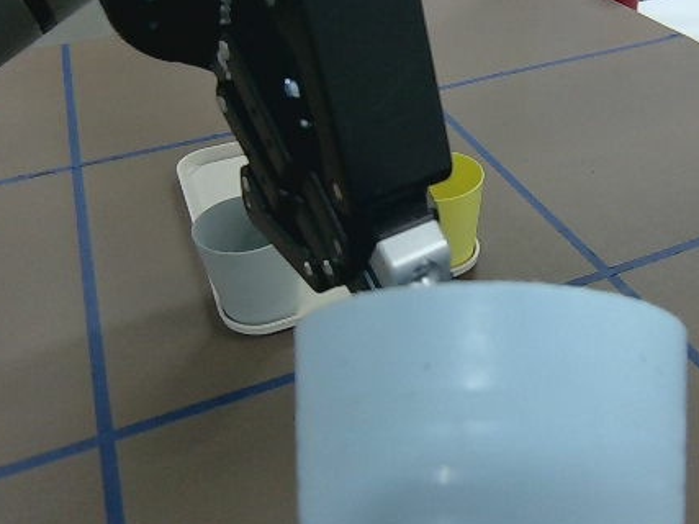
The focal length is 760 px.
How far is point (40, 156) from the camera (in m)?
0.826
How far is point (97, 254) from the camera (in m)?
0.676
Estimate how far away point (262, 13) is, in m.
0.193
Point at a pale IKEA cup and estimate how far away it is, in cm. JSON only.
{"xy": [491, 428], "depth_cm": 13.5}
